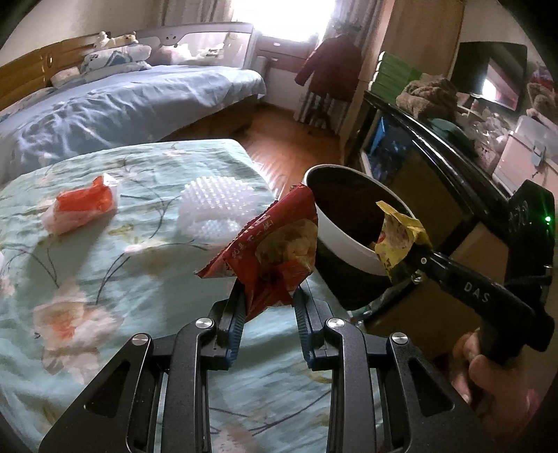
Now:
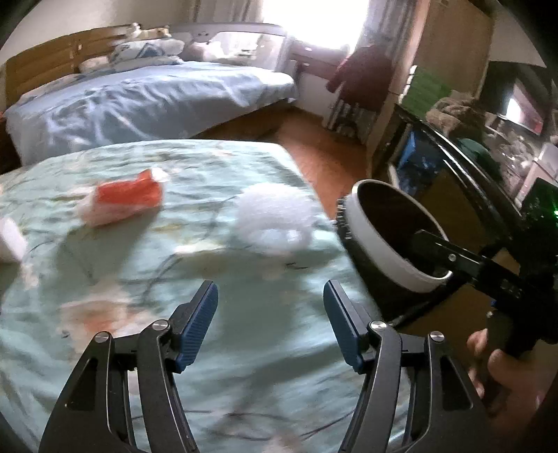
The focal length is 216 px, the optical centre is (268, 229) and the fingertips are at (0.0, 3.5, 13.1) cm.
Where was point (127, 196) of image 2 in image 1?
[82, 203]
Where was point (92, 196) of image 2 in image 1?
[54, 206]
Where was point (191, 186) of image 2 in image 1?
[144, 188]
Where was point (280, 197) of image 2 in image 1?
[221, 189]
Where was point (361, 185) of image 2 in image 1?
[314, 170]
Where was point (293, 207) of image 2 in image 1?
[230, 197]
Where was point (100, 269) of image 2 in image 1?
[63, 273]
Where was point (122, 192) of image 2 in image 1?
[78, 199]
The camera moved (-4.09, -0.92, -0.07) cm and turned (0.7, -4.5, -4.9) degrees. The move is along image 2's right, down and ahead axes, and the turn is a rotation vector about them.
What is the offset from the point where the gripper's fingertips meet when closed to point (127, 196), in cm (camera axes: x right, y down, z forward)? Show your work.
Same point in image 1: (82, 203)
Lens distortion: too large to triangulate
Estimated depth ≈ 18.6 cm
Right of the camera ≈ -14.5 cm
Down from the camera ≈ -3.4 cm
From the fingertips = (right, down, depth) - fingertips = (-14.5, -3.4, 18.6) - (0.0, 3.5, 13.1) = (-14.5, -6.9, 5.5) cm
Would closing now pinch that exact spot? no
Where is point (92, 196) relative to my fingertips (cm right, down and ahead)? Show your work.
Same point in image 1: (54, 206)
Lens distortion: too large to triangulate
Estimated depth ≈ 17.3 cm
Right of the camera ≈ -18.9 cm
Down from the camera ≈ -3.6 cm
From the fingertips = (right, down, depth) - fingertips = (-18.9, -3.6, 17.3) - (0.0, 3.5, 13.1) = (-18.9, -7.1, 4.2) cm
Would closing now pinch that exact spot? no
